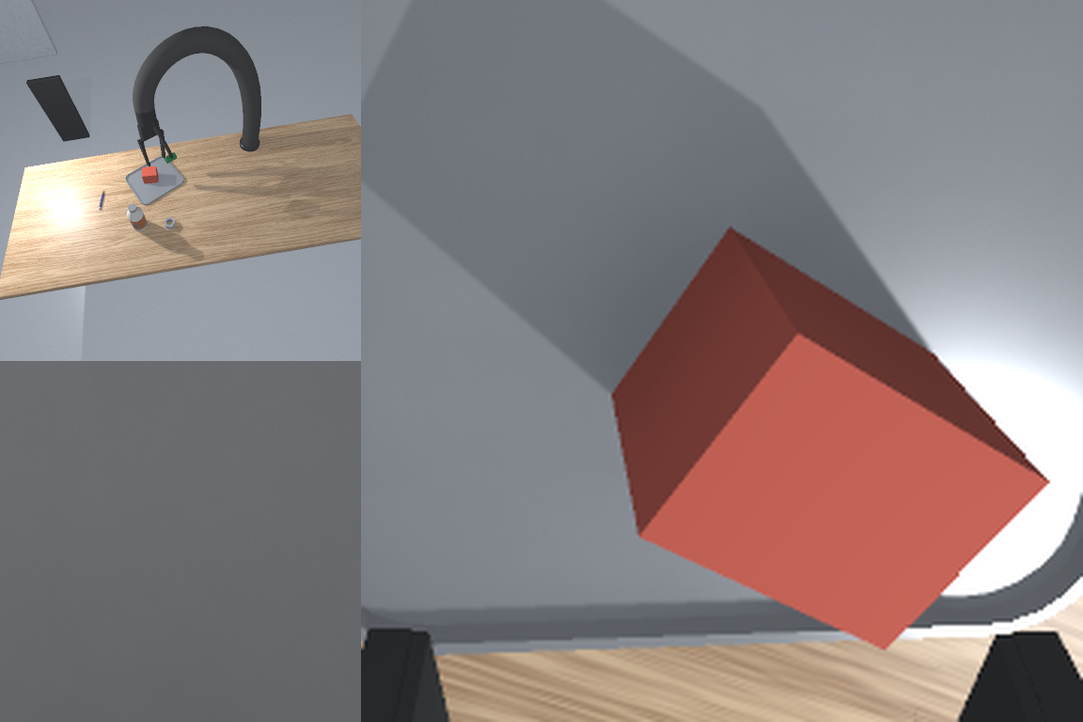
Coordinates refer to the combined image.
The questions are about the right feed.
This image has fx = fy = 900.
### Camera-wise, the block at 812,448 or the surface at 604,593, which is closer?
The block at 812,448 is in front.

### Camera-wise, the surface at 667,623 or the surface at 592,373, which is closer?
The surface at 592,373 is in front.

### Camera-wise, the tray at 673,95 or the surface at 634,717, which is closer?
The tray at 673,95 is in front.

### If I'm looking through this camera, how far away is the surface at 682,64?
I'd say 0.183 m.

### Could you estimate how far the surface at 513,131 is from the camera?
I'd say 0.181 m.

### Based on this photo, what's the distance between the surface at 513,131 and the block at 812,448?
Roughly 0.087 m in a straight line.

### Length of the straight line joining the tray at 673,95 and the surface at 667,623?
Around 0.140 m, point to point.

